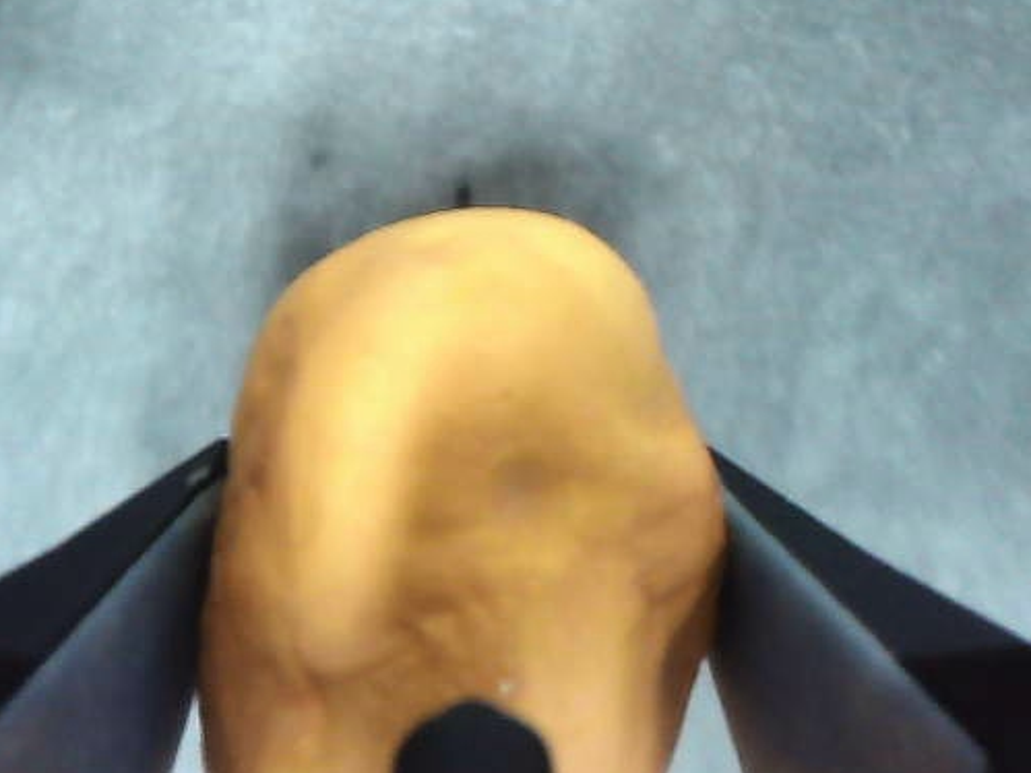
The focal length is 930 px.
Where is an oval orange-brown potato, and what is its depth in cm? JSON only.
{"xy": [472, 499], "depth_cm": 8.6}
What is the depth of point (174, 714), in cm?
10.5
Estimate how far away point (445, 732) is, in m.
0.077
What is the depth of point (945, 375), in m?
0.149
